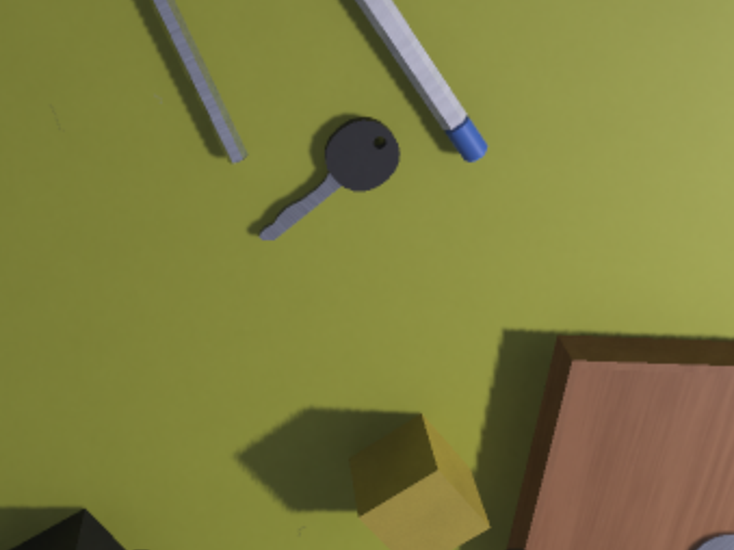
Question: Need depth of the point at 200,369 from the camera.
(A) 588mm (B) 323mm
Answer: (B) 323mm

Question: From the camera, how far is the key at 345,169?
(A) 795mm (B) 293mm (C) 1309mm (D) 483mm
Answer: (B) 293mm

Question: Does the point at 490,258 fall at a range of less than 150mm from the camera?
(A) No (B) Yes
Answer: (A) No

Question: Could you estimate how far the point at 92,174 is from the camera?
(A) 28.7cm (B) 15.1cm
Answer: (A) 28.7cm

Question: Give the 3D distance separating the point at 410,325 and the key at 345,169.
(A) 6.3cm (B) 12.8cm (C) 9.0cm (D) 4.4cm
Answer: (A) 6.3cm

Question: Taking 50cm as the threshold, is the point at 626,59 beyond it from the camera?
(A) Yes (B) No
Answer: (B) No

